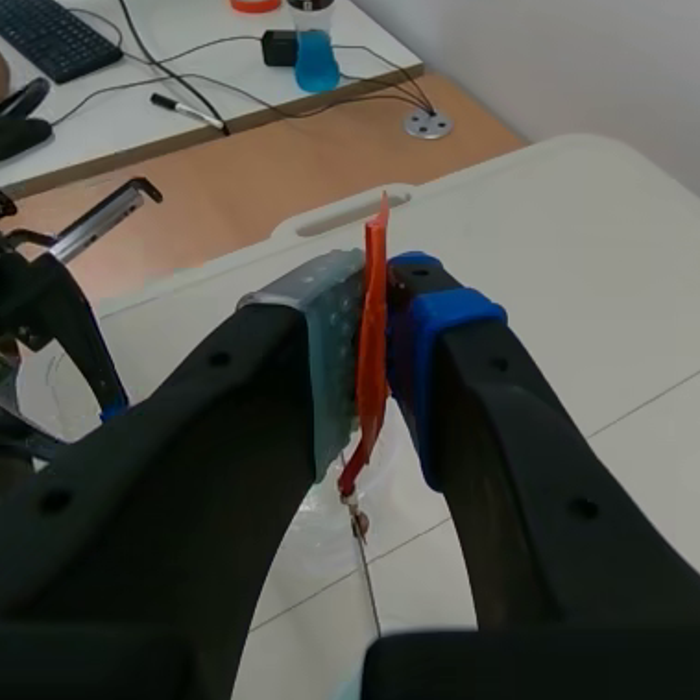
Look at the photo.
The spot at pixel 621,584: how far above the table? Approximately 344 mm
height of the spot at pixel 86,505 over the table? Approximately 341 mm
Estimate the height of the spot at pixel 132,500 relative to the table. Approximately 339 mm
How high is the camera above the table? Approximately 402 mm
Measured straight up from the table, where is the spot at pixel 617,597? Approximately 344 mm
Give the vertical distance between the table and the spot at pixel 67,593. Approximately 342 mm
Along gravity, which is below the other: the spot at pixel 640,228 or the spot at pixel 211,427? The spot at pixel 640,228
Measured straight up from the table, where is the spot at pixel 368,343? Approximately 308 mm
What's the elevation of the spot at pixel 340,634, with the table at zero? Approximately 0 mm
